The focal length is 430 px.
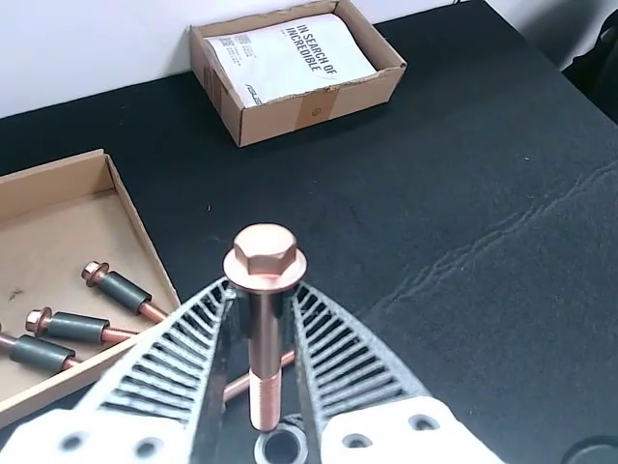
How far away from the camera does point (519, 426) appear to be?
33.4 centimetres

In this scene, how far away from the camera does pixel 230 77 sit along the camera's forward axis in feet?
1.341

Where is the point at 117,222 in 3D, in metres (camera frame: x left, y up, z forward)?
(0.155, 0.008, 0.354)

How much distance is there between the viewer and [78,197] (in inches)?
13.99

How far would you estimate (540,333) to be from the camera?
38.1 centimetres

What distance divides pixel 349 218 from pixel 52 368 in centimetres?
25.6

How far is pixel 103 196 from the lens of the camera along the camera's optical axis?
361 millimetres

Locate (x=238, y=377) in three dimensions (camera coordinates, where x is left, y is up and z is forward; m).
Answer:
(0.050, -0.104, 0.313)

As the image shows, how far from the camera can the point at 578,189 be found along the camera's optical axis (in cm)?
48.4

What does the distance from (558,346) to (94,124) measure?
459mm

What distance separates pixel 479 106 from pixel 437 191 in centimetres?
15.4

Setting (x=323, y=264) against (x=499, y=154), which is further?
(x=499, y=154)

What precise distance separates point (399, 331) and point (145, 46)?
13.66 inches

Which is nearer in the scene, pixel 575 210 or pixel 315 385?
pixel 315 385

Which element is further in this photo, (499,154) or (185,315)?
(499,154)

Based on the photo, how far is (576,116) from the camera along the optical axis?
55.0cm

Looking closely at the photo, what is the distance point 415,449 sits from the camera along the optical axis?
0.070 m
